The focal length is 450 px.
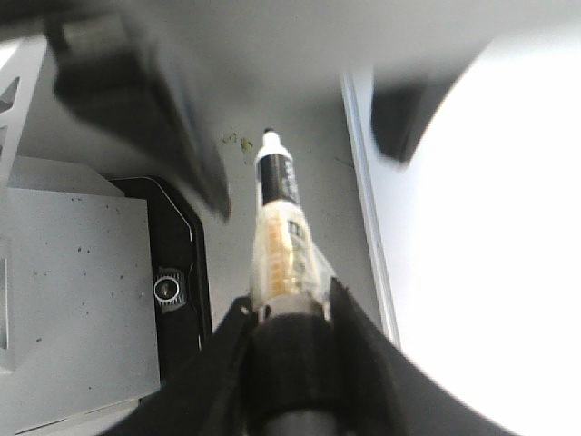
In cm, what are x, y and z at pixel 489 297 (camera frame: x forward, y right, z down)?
(35.1, 15.7, 7.0)

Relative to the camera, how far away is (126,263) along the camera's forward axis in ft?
2.644

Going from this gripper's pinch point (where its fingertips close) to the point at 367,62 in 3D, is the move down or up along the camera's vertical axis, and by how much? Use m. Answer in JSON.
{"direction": "up", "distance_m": 0.067}

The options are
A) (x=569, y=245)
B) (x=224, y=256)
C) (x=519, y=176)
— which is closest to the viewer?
(x=569, y=245)

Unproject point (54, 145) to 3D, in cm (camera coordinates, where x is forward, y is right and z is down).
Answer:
(95.8, -49.6, -13.1)

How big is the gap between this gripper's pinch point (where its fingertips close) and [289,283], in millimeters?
12

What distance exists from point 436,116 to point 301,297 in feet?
1.048

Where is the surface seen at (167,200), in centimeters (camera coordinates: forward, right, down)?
(100.5, -27.0, -1.6)

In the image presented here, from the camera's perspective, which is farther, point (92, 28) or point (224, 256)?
point (224, 256)

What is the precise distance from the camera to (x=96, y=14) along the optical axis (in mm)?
103

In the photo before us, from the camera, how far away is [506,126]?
1.110 feet

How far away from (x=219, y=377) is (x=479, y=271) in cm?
32.7

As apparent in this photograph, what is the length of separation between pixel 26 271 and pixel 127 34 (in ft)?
1.824

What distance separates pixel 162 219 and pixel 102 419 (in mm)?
399

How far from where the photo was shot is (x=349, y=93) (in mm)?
473

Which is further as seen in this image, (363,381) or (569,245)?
(569,245)

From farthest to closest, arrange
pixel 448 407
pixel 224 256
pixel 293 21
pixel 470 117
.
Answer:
1. pixel 224 256
2. pixel 470 117
3. pixel 293 21
4. pixel 448 407

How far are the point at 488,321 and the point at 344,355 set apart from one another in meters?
0.311

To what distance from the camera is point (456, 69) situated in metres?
0.130

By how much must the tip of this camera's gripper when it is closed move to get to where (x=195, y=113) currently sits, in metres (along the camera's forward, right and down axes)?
(0.021, -0.031, -0.061)

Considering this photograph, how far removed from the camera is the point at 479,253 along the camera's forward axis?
14.07 inches

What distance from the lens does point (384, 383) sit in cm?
7.2

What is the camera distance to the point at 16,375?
20.69 inches

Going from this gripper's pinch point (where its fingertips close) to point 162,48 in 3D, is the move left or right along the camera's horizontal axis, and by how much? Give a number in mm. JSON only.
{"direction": "left", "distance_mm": 35}

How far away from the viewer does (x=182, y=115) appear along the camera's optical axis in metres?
0.124

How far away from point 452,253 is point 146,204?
0.750 meters

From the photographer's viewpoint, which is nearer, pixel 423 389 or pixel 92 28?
pixel 423 389
